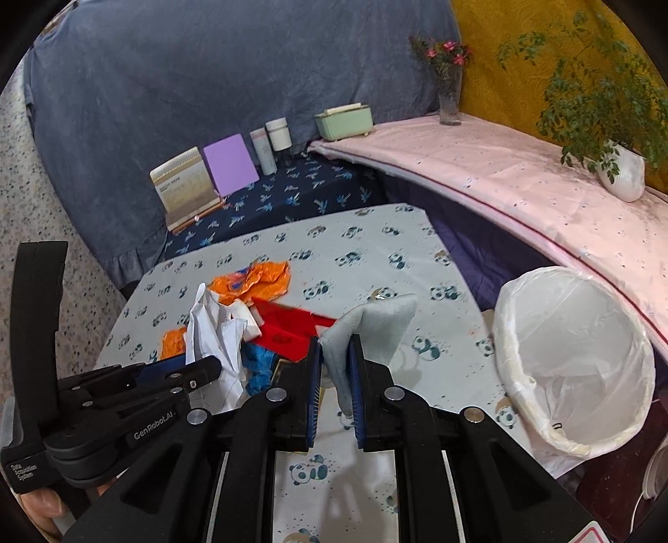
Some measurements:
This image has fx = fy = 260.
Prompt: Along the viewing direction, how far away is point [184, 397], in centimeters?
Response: 9.9

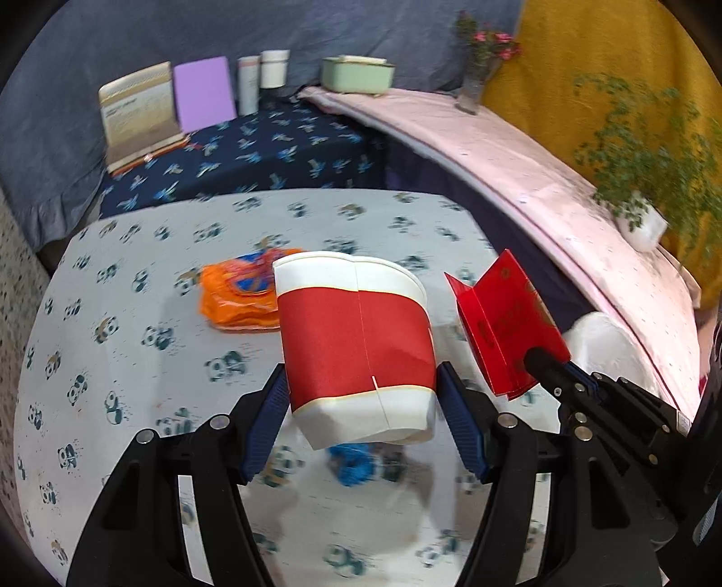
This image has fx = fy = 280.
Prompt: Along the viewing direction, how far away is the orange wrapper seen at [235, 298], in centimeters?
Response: 23.5

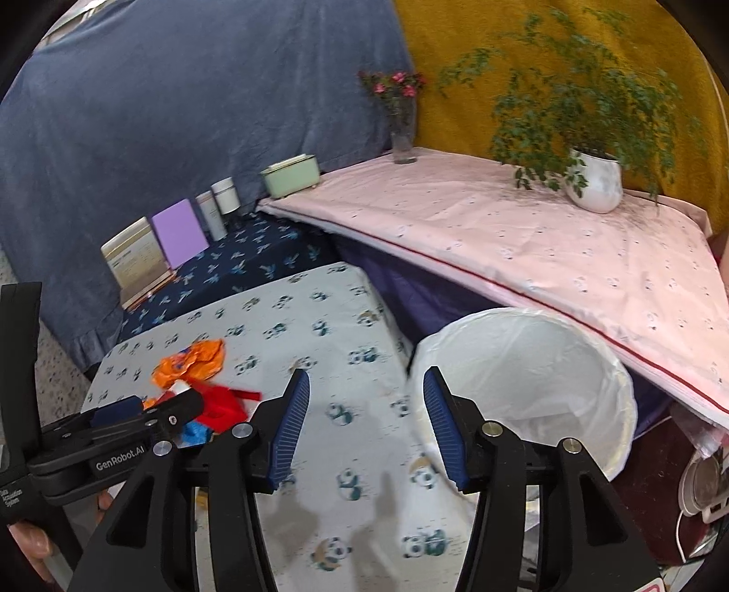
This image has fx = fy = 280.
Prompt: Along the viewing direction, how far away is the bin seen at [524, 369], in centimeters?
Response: 36.4

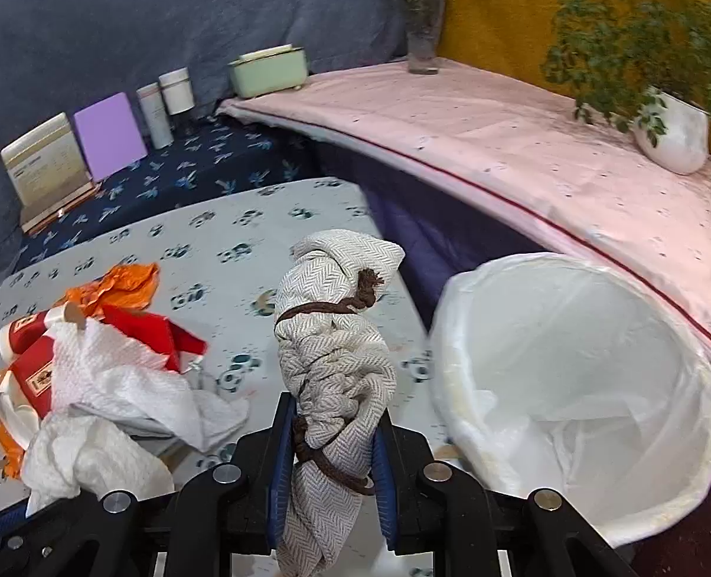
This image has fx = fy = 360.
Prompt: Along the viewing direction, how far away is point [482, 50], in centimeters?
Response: 91.8

